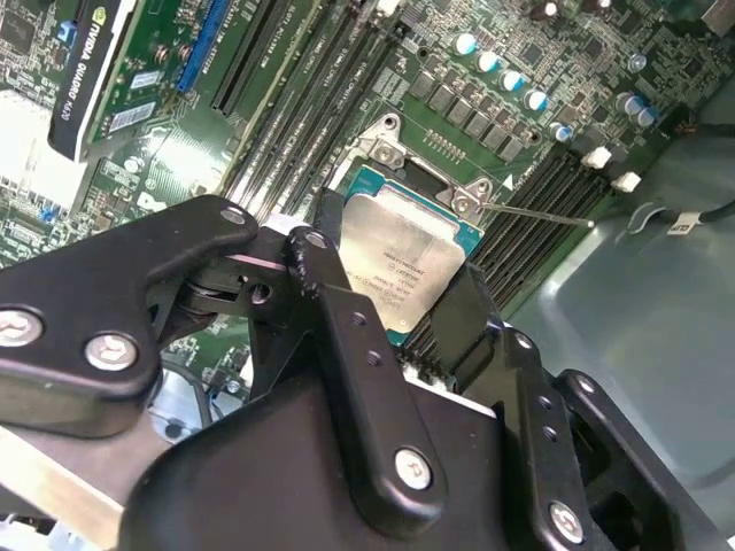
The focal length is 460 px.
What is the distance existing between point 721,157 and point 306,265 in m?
0.193

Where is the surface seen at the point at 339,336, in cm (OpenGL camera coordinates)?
(-0.5, -1.1, -7.8)

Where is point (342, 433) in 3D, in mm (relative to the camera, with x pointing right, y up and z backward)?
(-3, -23, -66)

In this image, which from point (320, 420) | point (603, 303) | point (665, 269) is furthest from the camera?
point (603, 303)

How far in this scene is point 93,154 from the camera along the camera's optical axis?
0.519ft

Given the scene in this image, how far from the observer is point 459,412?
87mm

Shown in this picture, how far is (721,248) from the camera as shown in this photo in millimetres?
174

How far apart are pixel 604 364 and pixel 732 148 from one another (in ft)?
0.342

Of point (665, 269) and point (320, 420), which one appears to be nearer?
point (320, 420)

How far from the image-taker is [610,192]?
0.225 metres

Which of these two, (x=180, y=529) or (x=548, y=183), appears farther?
(x=548, y=183)

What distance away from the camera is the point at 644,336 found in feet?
0.603

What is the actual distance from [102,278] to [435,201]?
179mm

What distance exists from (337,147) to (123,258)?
0.509 feet

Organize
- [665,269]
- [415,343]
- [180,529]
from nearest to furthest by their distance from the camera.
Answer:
1. [180,529]
2. [665,269]
3. [415,343]

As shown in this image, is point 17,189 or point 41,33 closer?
point 41,33

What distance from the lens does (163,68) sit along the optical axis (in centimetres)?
16.6

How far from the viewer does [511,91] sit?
20.6 centimetres

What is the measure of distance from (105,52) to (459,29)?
13.9 cm

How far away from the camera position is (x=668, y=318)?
17.9cm

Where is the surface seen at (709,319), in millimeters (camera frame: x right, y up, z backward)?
(126, -17, -165)

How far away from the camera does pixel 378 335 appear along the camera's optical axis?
0.084m

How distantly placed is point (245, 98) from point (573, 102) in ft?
0.496
